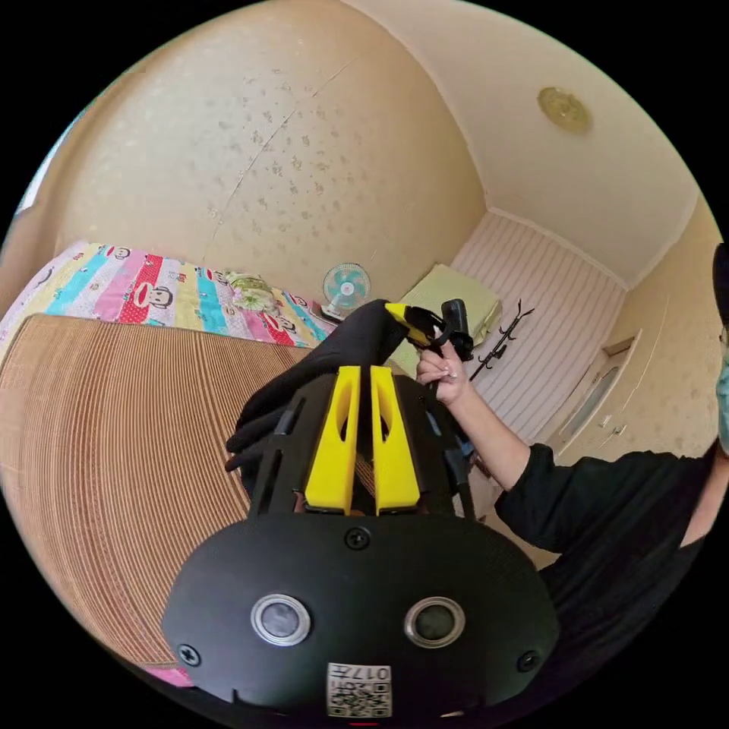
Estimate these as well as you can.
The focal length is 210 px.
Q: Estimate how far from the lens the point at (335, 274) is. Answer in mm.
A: 1305mm
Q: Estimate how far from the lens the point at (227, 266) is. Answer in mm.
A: 968mm
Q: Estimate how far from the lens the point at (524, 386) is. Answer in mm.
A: 1900mm
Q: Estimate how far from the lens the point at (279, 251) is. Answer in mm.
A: 1107mm
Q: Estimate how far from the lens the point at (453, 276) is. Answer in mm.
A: 2065mm
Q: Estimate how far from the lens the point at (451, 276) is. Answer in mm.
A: 2071mm
